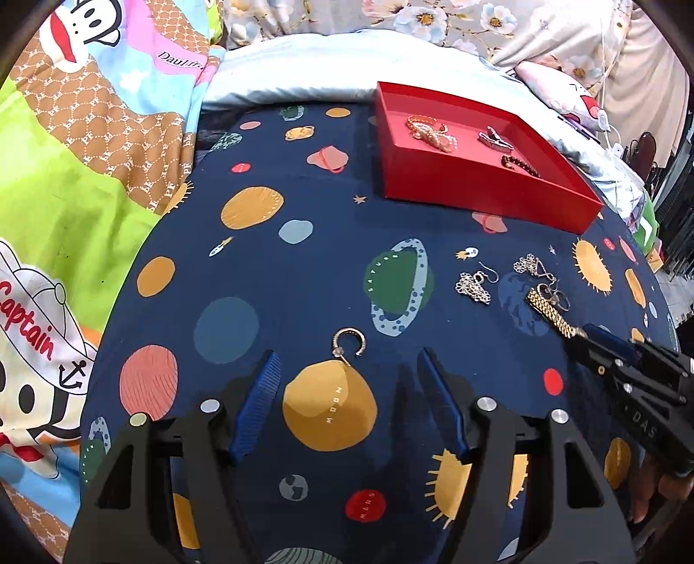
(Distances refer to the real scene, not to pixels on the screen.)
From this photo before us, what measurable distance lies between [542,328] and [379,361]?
0.408ft

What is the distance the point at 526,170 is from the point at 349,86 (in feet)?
0.915

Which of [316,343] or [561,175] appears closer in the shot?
[316,343]

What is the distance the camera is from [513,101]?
467mm

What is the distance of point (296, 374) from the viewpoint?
129 mm

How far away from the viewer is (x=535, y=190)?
0.180m

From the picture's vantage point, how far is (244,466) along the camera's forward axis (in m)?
0.099

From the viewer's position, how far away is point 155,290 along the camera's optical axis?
15.0cm

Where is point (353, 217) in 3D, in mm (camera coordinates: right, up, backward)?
(5, 48, -196)

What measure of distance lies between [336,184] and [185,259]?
0.453 feet

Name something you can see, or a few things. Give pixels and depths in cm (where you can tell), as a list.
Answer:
- gold hoop earring (349,345)
- pale pillow (295,83): 31.3 cm

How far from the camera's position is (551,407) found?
0.390ft

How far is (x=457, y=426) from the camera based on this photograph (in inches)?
2.67

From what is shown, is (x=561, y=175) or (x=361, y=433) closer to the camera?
(x=361, y=433)

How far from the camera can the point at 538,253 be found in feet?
0.624

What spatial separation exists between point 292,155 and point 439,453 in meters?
0.277

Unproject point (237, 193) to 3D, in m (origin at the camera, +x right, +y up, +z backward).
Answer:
(-0.095, 0.077, -0.210)
